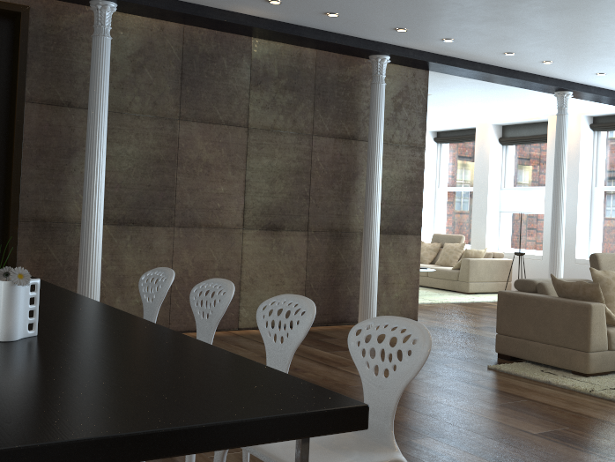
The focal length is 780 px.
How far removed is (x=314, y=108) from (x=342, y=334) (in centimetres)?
235

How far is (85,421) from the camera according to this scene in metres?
1.61

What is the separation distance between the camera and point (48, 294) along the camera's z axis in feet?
12.4

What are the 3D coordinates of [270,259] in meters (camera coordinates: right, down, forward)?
(-0.37, 0.29, 7.95)

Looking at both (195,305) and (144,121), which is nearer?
(195,305)

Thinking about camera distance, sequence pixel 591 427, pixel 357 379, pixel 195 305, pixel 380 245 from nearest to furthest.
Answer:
pixel 195 305 → pixel 591 427 → pixel 357 379 → pixel 380 245

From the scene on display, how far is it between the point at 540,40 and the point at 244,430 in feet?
22.3

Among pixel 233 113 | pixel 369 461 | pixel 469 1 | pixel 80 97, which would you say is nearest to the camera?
pixel 369 461

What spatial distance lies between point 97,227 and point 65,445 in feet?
17.8

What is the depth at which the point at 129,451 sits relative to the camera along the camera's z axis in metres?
1.54

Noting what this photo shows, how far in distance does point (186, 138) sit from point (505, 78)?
3.99 meters

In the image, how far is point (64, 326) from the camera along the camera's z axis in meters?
2.83

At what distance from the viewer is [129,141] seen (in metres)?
7.14

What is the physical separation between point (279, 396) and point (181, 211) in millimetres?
5680

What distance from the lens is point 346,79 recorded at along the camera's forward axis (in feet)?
27.3

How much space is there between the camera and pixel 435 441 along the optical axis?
4158 mm

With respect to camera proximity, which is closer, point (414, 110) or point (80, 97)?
point (80, 97)

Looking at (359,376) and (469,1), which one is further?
(469,1)

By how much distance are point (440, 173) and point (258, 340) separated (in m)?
9.42

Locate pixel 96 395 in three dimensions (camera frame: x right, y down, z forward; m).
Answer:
(-0.48, 0.38, 1.83)

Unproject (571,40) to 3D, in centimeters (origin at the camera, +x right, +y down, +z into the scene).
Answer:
(258, -186, 746)

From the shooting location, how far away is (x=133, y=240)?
7.20 metres

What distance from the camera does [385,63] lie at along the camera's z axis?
8.24 meters
